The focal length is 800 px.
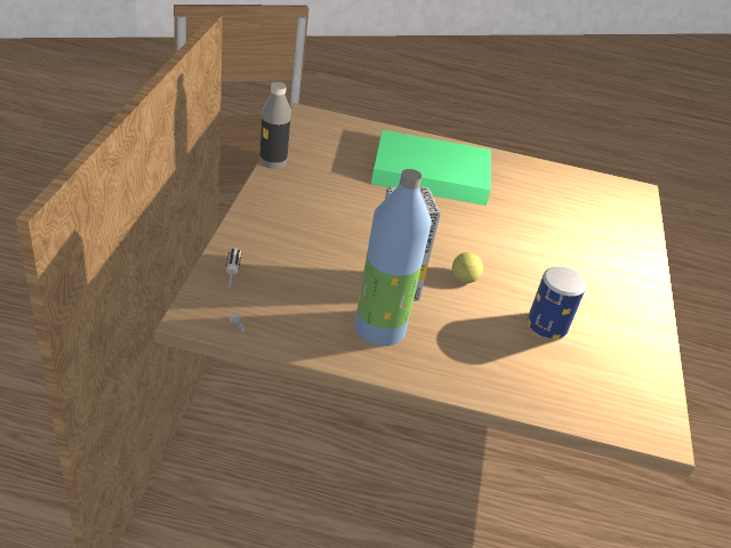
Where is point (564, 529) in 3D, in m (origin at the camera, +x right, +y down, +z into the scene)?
(0.548, 0.702, 2.207)

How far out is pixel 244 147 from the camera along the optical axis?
102.35 inches

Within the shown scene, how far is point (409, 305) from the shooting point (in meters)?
1.291

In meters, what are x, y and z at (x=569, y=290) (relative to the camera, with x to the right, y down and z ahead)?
(0.338, 0.027, 1.328)

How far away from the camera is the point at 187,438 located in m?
2.265

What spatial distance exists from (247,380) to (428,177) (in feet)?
3.533

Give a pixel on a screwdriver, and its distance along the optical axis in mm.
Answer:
(233, 263), 1403 mm

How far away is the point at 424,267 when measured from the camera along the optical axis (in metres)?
1.374

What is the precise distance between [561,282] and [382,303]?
31.2 cm

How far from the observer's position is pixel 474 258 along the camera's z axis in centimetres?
144.8

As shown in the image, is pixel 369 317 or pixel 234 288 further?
pixel 234 288

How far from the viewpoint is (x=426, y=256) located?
4.454 feet

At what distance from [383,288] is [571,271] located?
0.348 meters

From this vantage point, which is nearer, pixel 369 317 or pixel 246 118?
pixel 369 317

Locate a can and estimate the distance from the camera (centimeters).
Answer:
(556, 303), 133.9 centimeters

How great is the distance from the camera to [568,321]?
1.369 meters

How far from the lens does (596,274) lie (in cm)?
155.3

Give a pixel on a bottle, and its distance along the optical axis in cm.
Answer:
[275, 128], 161.7 cm

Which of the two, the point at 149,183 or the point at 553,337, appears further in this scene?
the point at 149,183

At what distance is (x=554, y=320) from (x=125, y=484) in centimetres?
115.4
